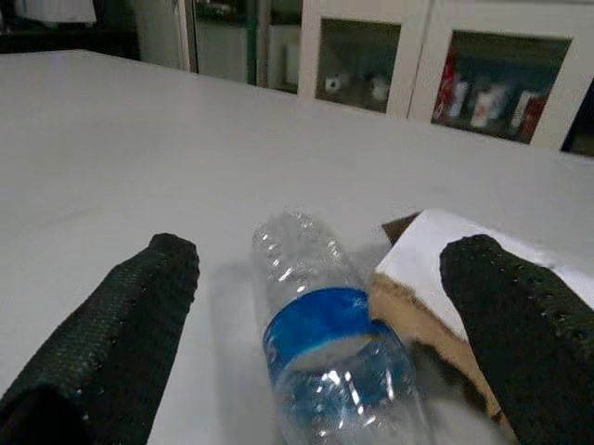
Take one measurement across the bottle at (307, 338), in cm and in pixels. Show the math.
Real size ≈ 4.4 cm
Edges: (264, 348), (381, 323)
Size in the image = sqrt((381 - 264)^2 + (348 - 323)^2) = 120 px
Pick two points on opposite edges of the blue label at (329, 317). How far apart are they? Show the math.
Real size ≈ 4.3 cm
Edges: (264, 352), (366, 298)
Size in the image = sqrt((366 - 264)^2 + (352 - 298)^2) = 115 px
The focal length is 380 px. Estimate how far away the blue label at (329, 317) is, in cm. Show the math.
Distance = focal length * real size / size in the image = 380 * 4.3 / 115 = 14.2 cm
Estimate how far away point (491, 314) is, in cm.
8.0
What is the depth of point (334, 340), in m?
0.123
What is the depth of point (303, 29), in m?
0.936
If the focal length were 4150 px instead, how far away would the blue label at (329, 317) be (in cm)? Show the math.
Distance = focal length * real size / size in the image = 4150 * 4.3 / 115 = 155.2 cm
